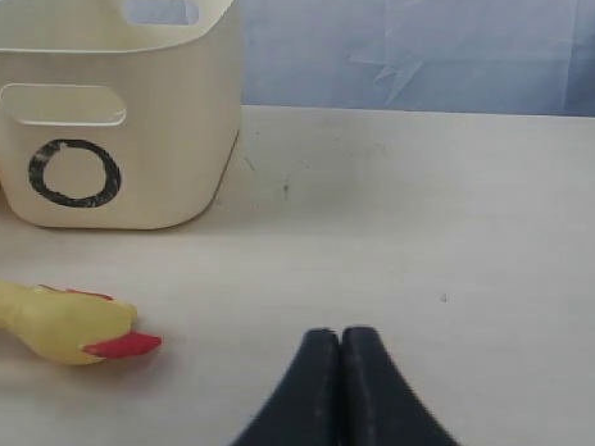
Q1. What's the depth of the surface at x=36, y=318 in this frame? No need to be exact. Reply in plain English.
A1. Estimated at 36 centimeters.

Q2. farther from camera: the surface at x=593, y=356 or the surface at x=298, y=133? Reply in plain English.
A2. Looks like the surface at x=298, y=133.

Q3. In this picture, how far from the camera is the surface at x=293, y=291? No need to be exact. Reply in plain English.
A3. 43 centimeters.

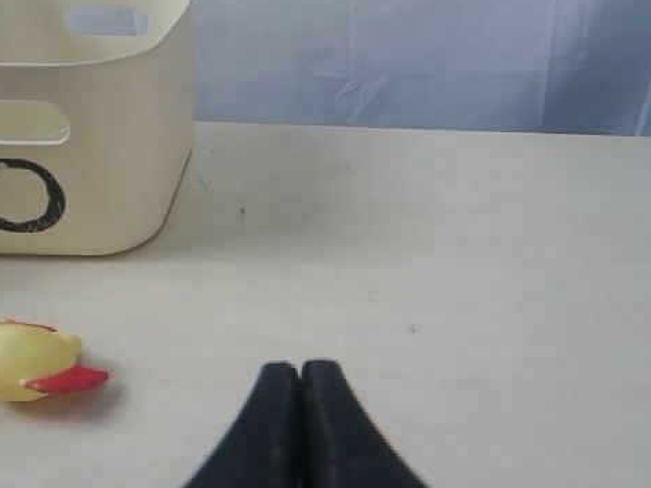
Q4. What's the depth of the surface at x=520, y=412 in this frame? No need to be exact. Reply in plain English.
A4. Estimated at 37 centimeters.

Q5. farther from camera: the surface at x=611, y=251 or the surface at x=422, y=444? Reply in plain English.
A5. Looks like the surface at x=611, y=251.

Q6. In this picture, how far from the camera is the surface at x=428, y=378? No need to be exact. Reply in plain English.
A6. 39 centimeters.

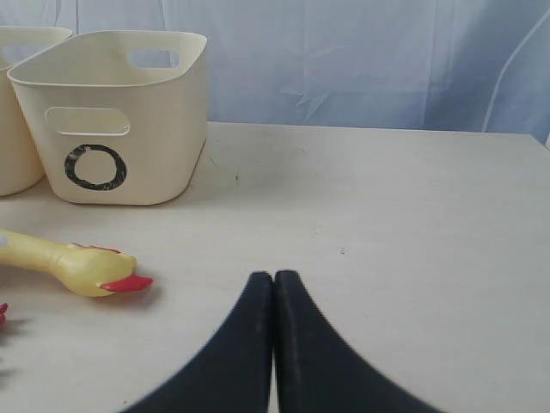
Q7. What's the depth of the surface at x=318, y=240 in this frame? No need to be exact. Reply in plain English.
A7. Estimated at 44 centimeters.

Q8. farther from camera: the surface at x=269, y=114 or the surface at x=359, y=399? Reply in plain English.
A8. Looks like the surface at x=269, y=114.

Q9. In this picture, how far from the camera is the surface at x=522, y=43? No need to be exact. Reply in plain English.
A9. 74 centimeters.

